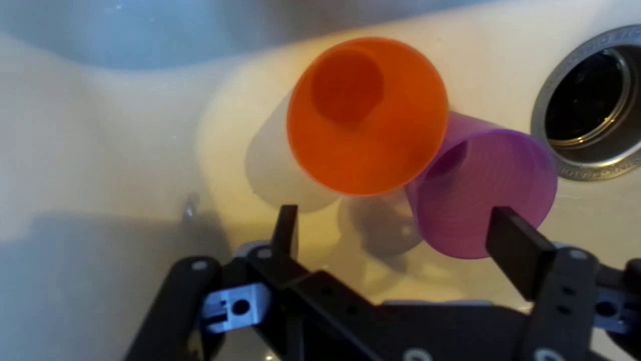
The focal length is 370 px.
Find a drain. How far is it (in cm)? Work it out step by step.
Position in the image: (591, 102)
Endpoints: (585, 41), (585, 181)
Apparent size = 181 − 41 = 140 px
Actual size ≈ 9.4 cm
Depth = focal length × actual size ÷ apparent size = 370 × 9.4 ÷ 140 = 24.8 cm
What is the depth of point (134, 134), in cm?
24.1
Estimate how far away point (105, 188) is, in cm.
23.6
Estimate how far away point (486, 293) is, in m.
0.30
